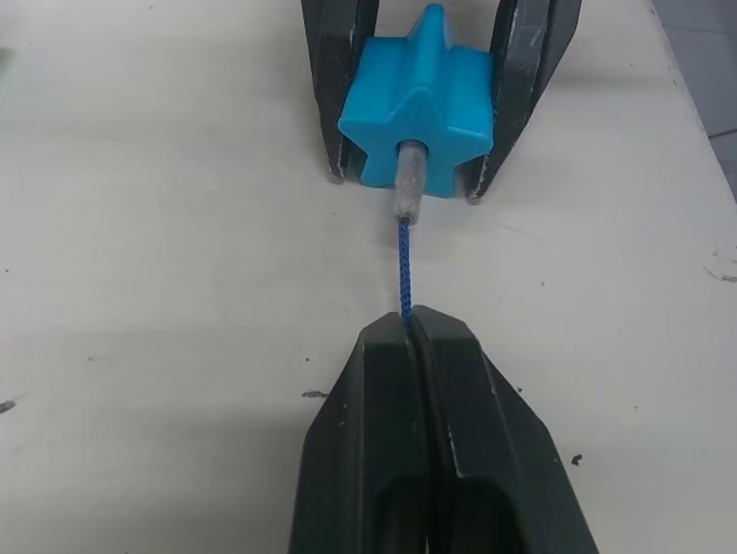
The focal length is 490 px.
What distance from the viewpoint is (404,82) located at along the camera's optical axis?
3.93 inches

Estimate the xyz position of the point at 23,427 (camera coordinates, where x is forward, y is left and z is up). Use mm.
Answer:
(91, 65, -28)

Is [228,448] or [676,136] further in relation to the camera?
[676,136]

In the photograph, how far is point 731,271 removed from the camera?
113mm

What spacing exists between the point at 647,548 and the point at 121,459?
0.313ft

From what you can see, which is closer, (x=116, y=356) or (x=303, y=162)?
(x=116, y=356)

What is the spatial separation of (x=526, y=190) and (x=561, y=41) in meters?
0.03

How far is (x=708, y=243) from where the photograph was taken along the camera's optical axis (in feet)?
0.38

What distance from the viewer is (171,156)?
12.3 centimetres

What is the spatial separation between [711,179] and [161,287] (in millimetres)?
138

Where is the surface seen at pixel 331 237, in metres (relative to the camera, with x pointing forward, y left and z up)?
(0.113, 0.009, 0.009)

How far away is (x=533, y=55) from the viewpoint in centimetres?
10.2

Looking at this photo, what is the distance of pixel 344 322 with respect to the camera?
4.04 inches

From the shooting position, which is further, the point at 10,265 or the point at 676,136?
the point at 676,136

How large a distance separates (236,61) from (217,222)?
56mm

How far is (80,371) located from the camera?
96mm

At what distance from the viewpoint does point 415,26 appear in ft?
0.36
